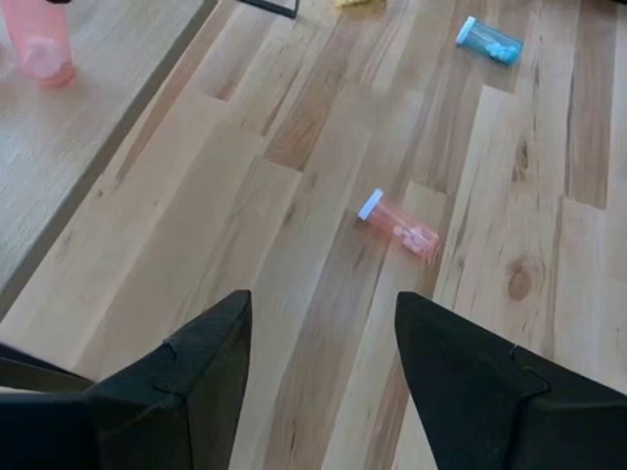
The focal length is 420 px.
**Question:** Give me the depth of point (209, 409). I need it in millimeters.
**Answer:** 66 millimeters

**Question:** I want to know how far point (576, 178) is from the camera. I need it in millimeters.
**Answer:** 398 millimeters

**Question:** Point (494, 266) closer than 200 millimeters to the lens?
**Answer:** No

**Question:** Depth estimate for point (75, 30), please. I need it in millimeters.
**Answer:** 209 millimeters

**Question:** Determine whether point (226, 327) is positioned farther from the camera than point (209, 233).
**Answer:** No

